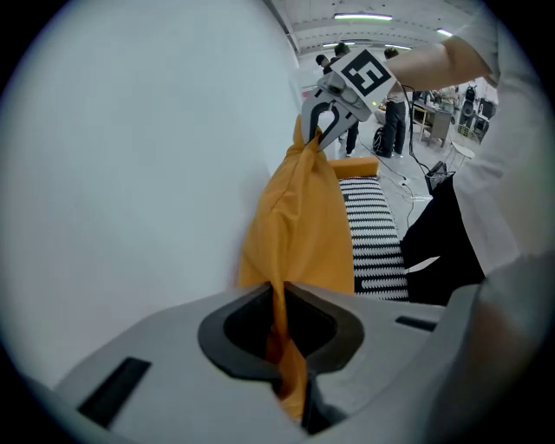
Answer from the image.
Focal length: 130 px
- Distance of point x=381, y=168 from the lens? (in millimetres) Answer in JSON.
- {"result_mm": 1436}
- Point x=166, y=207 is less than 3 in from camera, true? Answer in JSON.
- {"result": false}
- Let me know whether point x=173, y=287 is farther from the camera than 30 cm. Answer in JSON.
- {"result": false}
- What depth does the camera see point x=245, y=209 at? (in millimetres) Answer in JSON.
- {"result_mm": 344}
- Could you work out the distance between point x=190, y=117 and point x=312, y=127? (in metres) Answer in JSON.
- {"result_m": 0.233}
